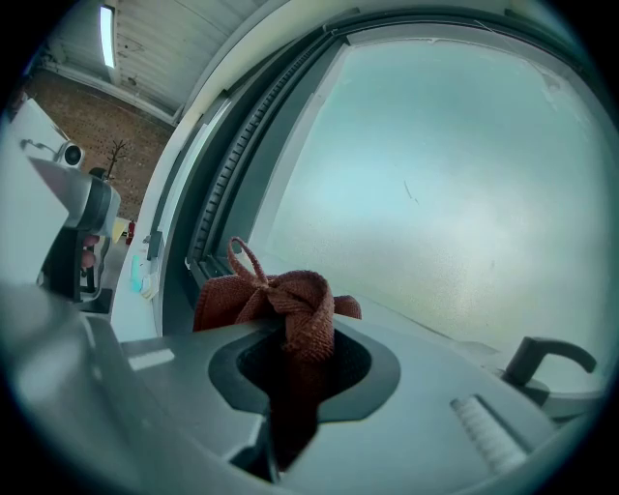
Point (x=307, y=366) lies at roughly 0.063 m from the camera.
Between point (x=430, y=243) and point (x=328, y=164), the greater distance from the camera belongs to point (x=328, y=164).
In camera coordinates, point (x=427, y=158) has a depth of 0.125 m.
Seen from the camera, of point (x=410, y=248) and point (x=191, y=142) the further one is point (x=191, y=142).
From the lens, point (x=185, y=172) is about 1.098 m away.
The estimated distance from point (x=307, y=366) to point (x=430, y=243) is 0.142 m.
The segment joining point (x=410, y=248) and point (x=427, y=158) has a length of 0.109 m.
